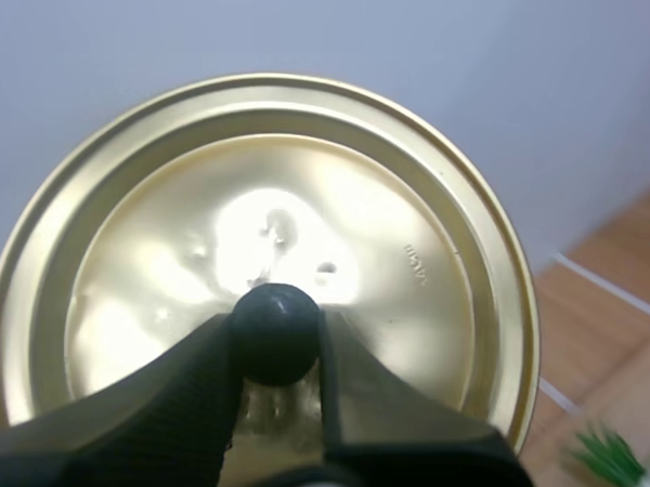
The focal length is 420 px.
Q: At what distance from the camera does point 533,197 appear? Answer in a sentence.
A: The range from the camera to point 533,197 is 17.5 in.
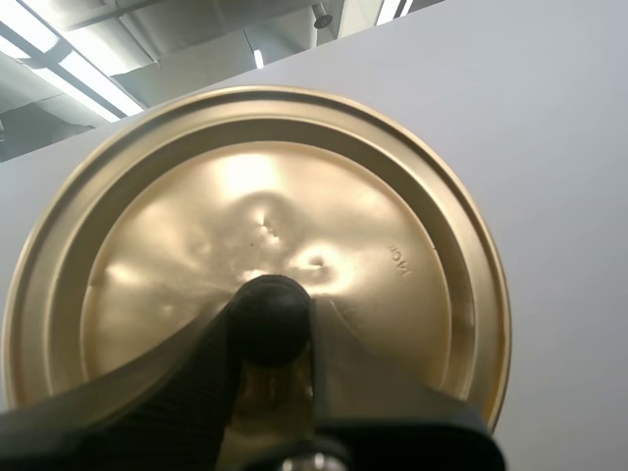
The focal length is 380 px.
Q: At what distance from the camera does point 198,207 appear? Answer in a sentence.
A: The range from the camera to point 198,207 is 6.0 in.
